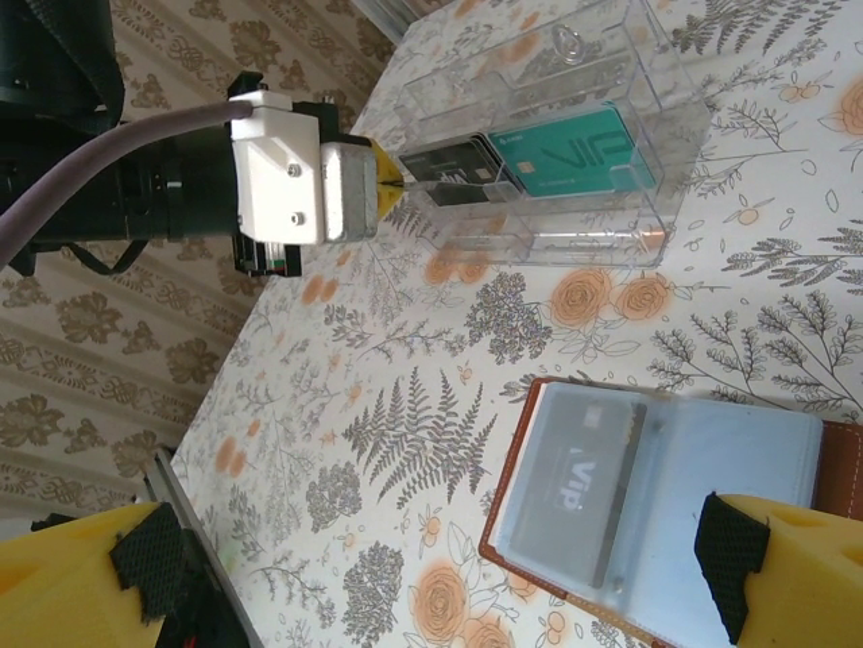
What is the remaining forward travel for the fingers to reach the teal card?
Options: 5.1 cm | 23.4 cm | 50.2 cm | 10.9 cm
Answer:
23.4 cm
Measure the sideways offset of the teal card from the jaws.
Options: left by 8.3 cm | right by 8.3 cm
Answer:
right by 8.3 cm
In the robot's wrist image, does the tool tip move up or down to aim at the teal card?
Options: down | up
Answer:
up
